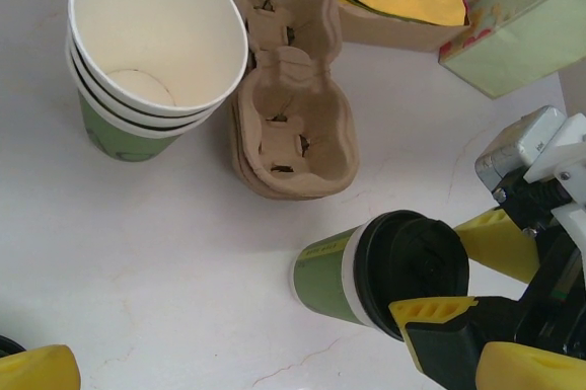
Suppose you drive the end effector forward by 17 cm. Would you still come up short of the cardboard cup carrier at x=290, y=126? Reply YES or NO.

YES

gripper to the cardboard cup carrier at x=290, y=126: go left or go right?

right

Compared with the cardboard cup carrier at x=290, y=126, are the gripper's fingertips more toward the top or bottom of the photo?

bottom

